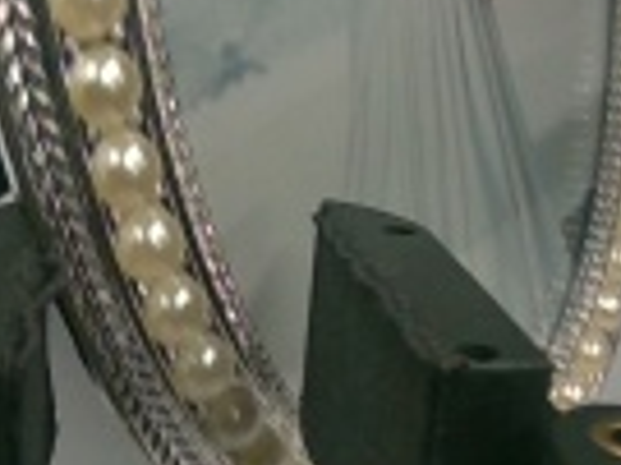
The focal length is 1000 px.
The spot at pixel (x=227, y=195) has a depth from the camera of 4.1in.
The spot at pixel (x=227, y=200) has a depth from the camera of 4.1in.
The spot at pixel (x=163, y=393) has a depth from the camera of 3.9in.
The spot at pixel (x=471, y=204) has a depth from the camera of 5.8in.
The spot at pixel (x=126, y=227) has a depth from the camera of 3.6in.
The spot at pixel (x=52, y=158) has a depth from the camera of 3.5in.
